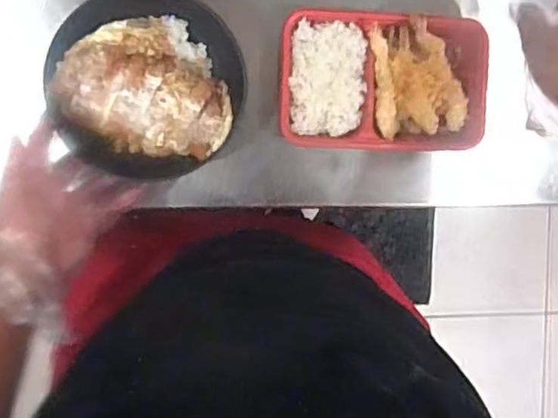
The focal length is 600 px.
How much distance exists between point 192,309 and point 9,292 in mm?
217

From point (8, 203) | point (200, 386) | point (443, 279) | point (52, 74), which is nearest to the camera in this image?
point (8, 203)

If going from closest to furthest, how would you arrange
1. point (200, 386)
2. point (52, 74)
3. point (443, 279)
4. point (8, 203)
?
point (8, 203) → point (52, 74) → point (200, 386) → point (443, 279)

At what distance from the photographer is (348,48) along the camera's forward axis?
608 millimetres

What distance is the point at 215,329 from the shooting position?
67.1 centimetres

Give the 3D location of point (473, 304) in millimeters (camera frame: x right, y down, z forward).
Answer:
(486, 234, 1507)

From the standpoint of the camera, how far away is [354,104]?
617mm

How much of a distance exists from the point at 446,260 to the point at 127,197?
1.116m

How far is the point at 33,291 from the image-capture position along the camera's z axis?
1.662 feet

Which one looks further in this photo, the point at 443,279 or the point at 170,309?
the point at 443,279

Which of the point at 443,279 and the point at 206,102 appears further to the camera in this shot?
the point at 443,279

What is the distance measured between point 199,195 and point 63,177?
0.141 metres

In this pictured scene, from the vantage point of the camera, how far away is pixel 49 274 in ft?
1.699

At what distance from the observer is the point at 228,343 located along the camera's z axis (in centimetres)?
66.6

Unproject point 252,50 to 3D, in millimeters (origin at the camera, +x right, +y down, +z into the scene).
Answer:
(-30, -180, 669)

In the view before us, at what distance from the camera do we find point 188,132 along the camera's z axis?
0.583 metres

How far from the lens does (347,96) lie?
24.16 inches

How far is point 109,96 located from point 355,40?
9.81 inches

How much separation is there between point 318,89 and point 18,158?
0.282 metres

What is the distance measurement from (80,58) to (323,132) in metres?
0.246

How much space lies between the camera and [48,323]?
1.807 ft

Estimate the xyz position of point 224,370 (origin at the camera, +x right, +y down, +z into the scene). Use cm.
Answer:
(-5.3, 16.3, 66.0)

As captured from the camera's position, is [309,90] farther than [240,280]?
No
